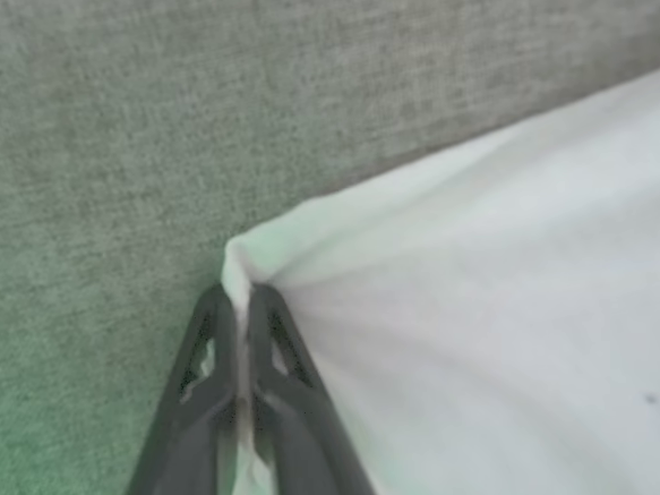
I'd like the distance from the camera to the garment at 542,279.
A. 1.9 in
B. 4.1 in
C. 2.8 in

B.

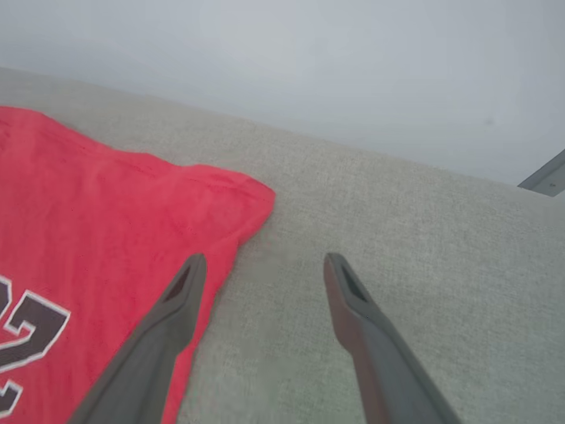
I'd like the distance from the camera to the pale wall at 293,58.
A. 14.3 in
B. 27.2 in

A.

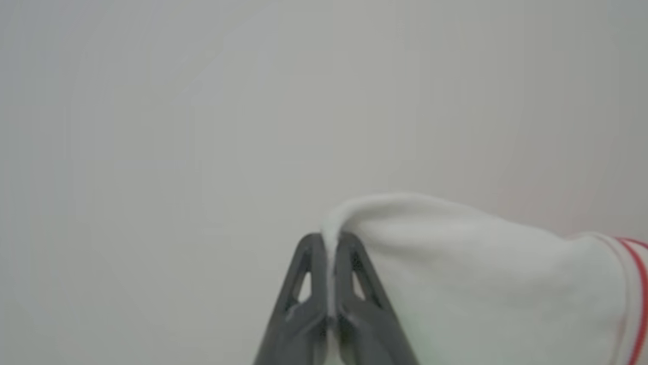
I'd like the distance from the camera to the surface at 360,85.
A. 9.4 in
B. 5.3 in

A.

